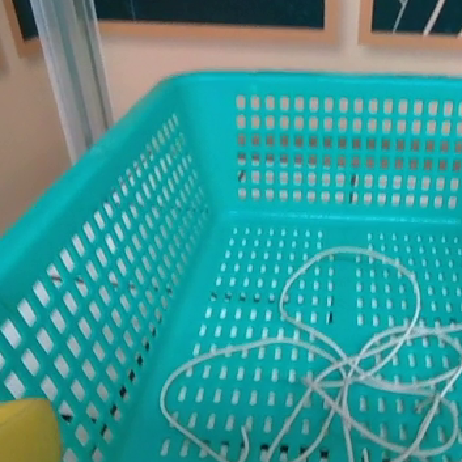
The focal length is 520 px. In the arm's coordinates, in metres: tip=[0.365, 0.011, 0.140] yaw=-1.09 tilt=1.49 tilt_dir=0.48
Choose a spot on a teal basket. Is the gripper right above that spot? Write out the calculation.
Teal basket: at (156, 258)
Where the gripper would land: below the picture
Error right in the picture ≈ -0.084 m
Error up in the picture ≈ 0.176 m
Picture right, in the arm's axes = (cos(yaw), sin(yaw)) = (cos(-1.09), sin(-1.09)) = (0.462, -0.887)
Picture up, in the arm's axes = (-sin(yaw), cos(yaw)) = (0.887, 0.462)
Move = error right * picture right + error up * picture up = -0.084 * (0.462, -0.887) + 0.176 * (0.887, 0.462) = (0.117, 0.156) m
New position = tip + move = (0.365, 0.011) + (0.117, 0.156) = (0.482, 0.167) m
Distance to move = sqrt(0.117^2 + 0.156^2) = 0.195 m
Lined up (within 0.02 m)? 0.195 >= 0.02, so no
